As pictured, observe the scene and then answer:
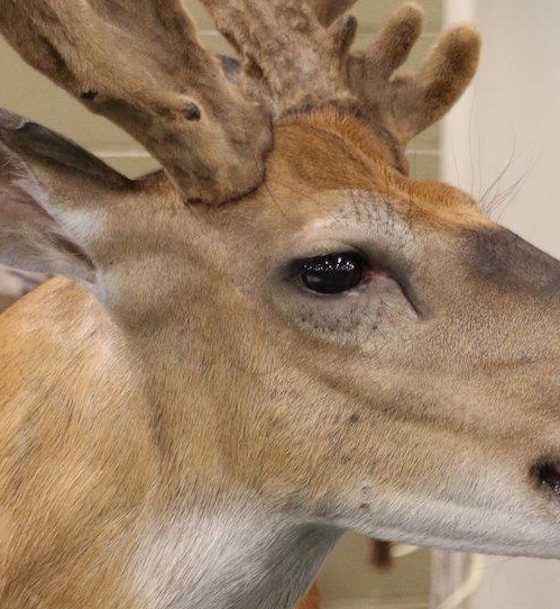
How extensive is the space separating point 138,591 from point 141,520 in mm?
49

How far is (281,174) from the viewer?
3.67 feet

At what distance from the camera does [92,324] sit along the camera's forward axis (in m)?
1.18

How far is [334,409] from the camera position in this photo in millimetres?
1083

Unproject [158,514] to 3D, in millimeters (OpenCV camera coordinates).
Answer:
(-84, 145, 1116)

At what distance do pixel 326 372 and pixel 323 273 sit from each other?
7cm

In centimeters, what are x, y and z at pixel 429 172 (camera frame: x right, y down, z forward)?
(27, -24, 287)

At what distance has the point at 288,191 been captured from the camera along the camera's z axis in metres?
1.11

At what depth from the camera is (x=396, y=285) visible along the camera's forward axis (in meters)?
1.09

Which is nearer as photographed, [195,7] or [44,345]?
[44,345]

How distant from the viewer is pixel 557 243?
3237mm

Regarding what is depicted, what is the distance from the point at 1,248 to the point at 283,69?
244 millimetres

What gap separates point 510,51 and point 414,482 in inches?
87.8

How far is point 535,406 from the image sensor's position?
1.05m

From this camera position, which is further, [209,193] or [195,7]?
[195,7]

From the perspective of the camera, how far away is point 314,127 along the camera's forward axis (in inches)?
45.4

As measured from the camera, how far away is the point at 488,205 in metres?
1.30

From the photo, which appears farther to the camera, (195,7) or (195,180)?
(195,7)

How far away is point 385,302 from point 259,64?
0.70 ft

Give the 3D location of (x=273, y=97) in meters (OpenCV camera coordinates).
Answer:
(0.00, -0.15, 1.17)

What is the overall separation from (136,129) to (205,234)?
87mm
